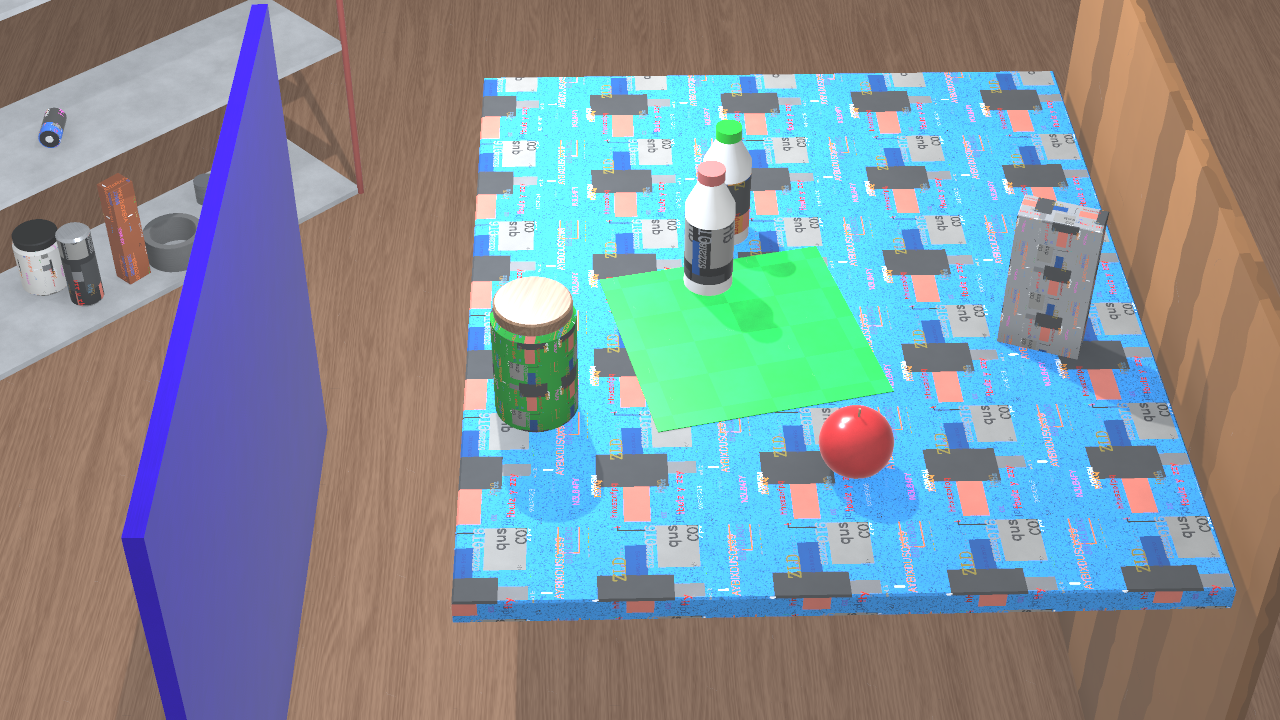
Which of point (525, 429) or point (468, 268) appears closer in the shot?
point (525, 429)

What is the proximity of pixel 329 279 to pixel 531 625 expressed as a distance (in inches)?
32.62

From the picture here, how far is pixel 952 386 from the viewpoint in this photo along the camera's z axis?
2011 millimetres

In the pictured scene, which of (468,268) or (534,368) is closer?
(534,368)

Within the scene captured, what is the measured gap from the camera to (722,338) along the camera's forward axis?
81.39 inches

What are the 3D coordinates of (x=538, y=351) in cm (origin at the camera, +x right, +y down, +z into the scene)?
(-9.9, -0.8, 187.8)

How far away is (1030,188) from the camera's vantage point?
7.481 feet

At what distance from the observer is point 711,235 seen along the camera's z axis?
2.068 metres

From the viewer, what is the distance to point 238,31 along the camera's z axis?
124.32 inches

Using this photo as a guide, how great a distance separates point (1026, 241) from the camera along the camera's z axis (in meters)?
1.972

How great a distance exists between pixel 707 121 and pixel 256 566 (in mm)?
769

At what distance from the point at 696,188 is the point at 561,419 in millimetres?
301

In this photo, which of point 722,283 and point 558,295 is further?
point 722,283

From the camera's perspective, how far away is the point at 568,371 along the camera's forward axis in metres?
1.917

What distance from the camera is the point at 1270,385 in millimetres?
1764

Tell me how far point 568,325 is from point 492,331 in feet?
0.249

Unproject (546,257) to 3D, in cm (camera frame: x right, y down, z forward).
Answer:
(-10.6, -11.6, 217.6)
